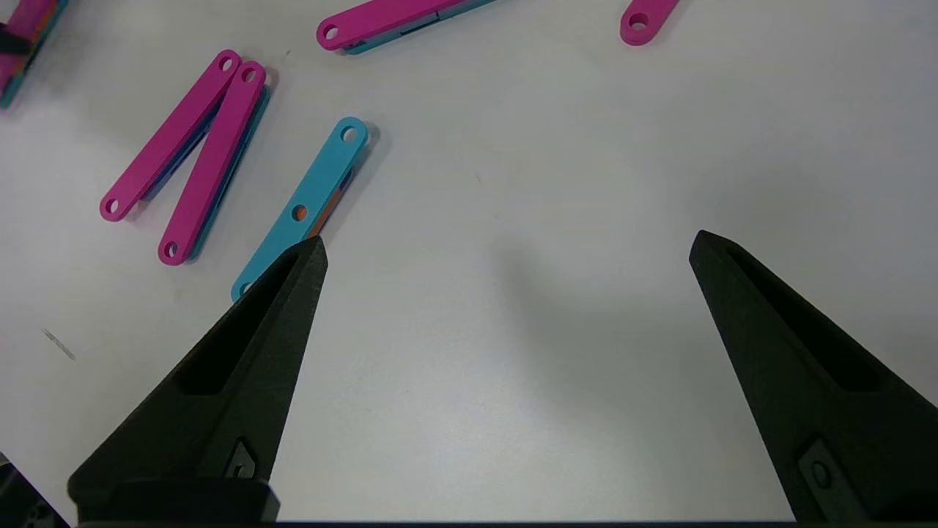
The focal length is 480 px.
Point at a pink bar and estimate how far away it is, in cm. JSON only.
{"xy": [138, 178], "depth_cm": 28.7}
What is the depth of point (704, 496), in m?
0.195
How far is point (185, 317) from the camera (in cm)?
27.5
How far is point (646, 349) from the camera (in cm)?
21.1
